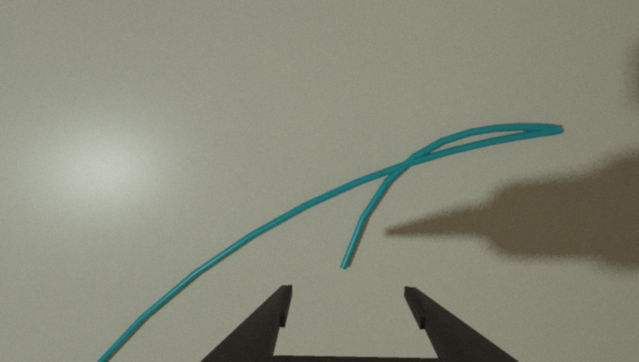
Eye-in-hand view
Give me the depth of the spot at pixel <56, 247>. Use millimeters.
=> 233 mm
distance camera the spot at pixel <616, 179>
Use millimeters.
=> 214 mm
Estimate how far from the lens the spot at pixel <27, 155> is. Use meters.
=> 0.224 m
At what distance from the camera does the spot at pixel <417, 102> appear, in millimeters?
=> 210 mm
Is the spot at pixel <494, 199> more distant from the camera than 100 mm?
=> yes
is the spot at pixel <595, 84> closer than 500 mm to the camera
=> yes
